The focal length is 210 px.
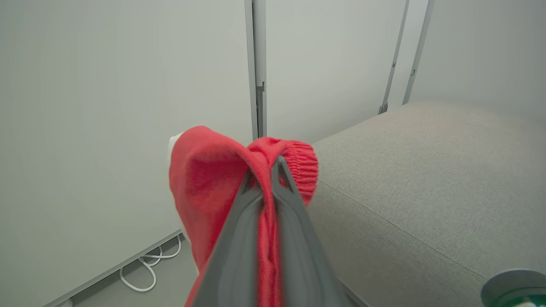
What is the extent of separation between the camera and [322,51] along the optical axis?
2.804 feet

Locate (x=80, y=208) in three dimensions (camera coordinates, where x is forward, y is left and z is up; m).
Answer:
(0.473, 0.454, -0.143)

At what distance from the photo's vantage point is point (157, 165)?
56.6 centimetres

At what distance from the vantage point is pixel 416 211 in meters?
0.378

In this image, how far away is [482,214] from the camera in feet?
1.162

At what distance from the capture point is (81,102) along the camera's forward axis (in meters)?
0.413

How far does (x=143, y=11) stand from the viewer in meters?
0.434

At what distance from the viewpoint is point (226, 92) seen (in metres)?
0.640

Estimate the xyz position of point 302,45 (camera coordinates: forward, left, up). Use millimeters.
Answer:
(774, -112, 384)

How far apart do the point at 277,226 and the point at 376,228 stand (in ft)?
1.300

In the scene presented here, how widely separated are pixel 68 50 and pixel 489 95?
1586mm

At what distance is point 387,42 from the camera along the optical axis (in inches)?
45.50

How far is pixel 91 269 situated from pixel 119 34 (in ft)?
1.961

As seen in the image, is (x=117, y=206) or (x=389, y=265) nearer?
(x=389, y=265)

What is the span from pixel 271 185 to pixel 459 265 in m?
0.402

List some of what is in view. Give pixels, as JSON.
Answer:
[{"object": "fabric", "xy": [204, 170]}]

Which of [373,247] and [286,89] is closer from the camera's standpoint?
[373,247]

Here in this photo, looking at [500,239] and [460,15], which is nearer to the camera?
[500,239]
